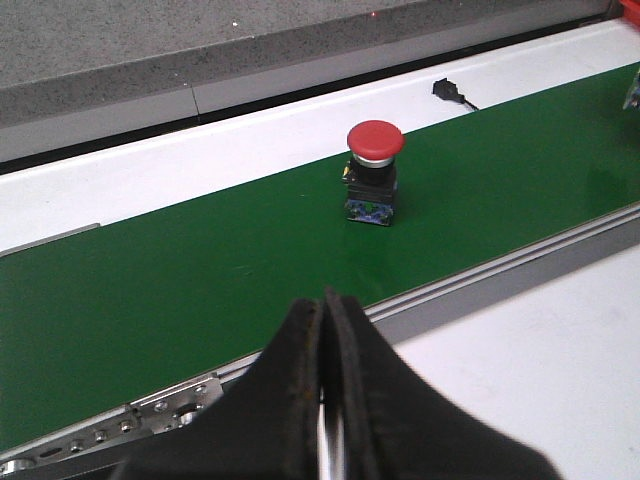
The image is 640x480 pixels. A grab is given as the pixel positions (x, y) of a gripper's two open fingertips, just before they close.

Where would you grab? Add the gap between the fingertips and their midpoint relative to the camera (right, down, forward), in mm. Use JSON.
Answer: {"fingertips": [[331, 167], [417, 171]], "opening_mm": 59, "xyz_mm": [36, -33, 335]}

